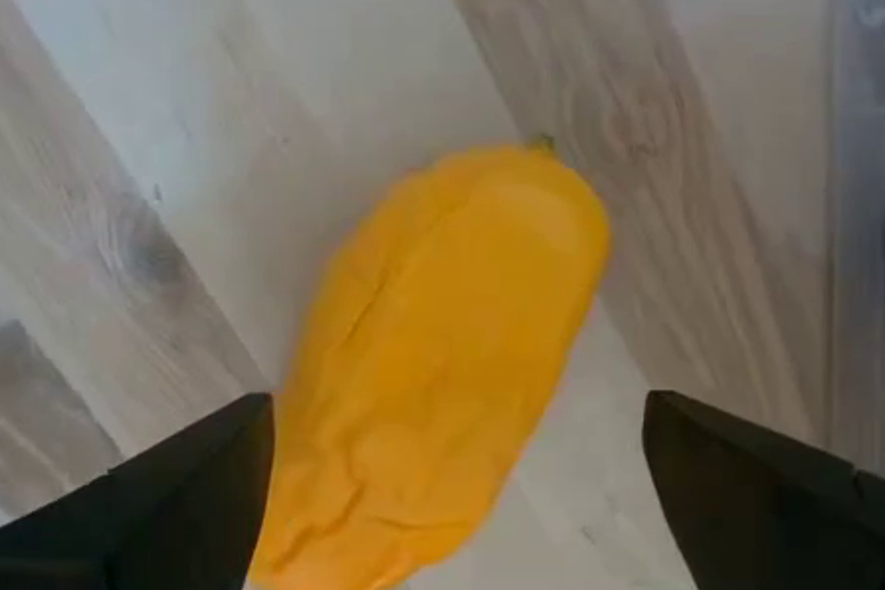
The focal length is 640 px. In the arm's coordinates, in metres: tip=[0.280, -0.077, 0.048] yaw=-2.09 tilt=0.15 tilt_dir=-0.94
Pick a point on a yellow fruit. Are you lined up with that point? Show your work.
Yellow fruit: at (460, 282)
Going straight down, the gripper lands at: (453, 377)
Gap right in the image ≈ 0.002 m
Gap up in the image ≈ 0.019 m
Image right, in the arm's axes = (cos(yaw), sin(yaw)) = (cos(-2.09), sin(-2.09)) = (-0.496, -0.868)
Image up, in the arm's axes = (-sin(yaw), cos(yaw)) = (0.868, -0.496)
Move = gap right × image right + gap up × image up = 0.002 × (-0.496, -0.868) + 0.019 × (0.868, -0.496) = (0.015, -0.011) m
New position = tip + move = (0.280, -0.077) + (0.015, -0.011) = (0.295, -0.088) m
Distance to move = √(0.015² + (-0.011)²) = 0.019 m
Lined up (within 0.02 m)? 0.019 < 0.02, so yes
